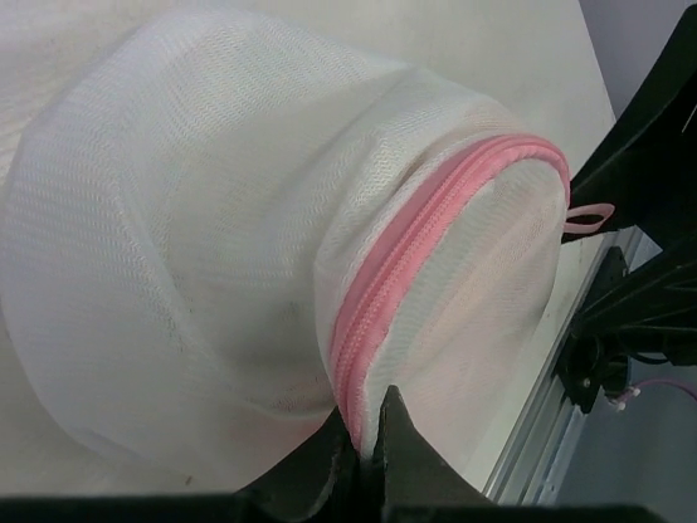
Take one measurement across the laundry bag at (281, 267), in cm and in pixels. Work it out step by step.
Real size ≈ 20.1 cm
Opposite edges: (9, 174), (519, 349)
Size in pixels = sqrt((519 - 9)^2 + (349 - 174)^2) = 539 px
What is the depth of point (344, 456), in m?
0.089
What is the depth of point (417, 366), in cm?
16.1
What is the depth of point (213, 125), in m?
0.181
